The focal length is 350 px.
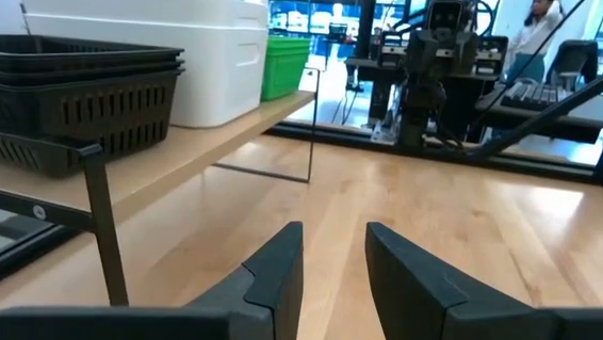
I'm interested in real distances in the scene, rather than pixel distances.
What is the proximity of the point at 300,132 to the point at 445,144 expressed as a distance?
0.309 metres

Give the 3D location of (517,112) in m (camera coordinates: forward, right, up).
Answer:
(0.900, 0.565, 0.150)

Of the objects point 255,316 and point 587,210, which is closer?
point 255,316

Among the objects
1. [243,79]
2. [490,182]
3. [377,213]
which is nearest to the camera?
[243,79]

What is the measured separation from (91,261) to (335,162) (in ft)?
1.432

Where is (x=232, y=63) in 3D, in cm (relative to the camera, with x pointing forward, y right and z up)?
(29.6, -5.9, 9.1)

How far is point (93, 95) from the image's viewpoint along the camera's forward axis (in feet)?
0.611

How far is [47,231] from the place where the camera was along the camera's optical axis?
0.366 meters

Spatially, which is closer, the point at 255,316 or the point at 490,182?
the point at 255,316

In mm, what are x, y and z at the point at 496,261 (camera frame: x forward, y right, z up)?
(396, 228, -107)

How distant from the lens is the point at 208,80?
11.12 inches

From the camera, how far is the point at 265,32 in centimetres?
34.3

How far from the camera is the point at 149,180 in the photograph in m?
0.200

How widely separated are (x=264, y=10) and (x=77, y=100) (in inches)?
7.98

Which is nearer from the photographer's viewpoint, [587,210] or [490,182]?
[587,210]

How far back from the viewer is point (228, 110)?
31.0 centimetres

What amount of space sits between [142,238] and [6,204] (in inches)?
8.93

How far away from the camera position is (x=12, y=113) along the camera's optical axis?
6.46 inches

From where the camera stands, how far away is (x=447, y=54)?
53.4cm

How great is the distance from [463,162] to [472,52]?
0.261 meters

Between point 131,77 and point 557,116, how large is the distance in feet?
2.413

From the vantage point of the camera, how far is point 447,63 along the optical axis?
1.749ft

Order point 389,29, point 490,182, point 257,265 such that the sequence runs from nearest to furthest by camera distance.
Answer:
point 257,265, point 389,29, point 490,182
